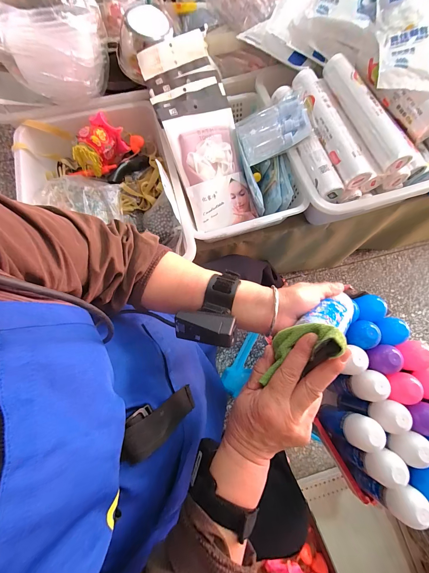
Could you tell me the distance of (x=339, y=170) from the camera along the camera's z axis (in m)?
0.537

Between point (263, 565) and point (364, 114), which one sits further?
point (263, 565)

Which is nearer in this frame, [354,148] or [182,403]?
[182,403]

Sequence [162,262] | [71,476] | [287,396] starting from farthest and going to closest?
[162,262] → [287,396] → [71,476]

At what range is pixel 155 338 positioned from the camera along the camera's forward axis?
0.360 meters

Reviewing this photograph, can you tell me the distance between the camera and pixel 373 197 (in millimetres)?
541

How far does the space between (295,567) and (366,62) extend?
1.241m

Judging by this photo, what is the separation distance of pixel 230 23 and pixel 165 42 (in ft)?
0.770

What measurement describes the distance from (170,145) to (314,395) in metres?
0.556

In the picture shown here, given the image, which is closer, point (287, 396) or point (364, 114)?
point (287, 396)

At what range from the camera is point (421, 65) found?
516 millimetres

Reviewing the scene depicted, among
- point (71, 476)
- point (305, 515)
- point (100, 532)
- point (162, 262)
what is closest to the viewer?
point (71, 476)

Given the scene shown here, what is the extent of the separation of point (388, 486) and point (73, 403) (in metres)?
0.482

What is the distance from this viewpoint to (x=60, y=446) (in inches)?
5.87

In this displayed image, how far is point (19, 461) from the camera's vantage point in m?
0.125

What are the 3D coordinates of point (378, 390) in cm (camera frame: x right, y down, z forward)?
(26.9, 16.9, 41.1)

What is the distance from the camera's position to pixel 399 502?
0.382 metres

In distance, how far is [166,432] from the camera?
0.263 meters

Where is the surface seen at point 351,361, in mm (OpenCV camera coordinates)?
(231, 127, 424)

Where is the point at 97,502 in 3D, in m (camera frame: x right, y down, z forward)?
(-0.077, 0.142, 0.166)

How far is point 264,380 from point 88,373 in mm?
163

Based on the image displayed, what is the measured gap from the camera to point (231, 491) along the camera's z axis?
0.245 metres

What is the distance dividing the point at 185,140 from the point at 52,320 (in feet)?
1.599
